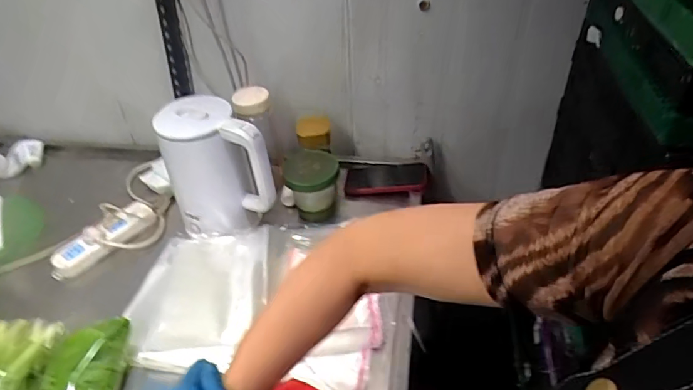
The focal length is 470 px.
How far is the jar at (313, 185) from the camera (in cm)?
86.8
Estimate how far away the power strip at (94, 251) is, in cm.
84.8
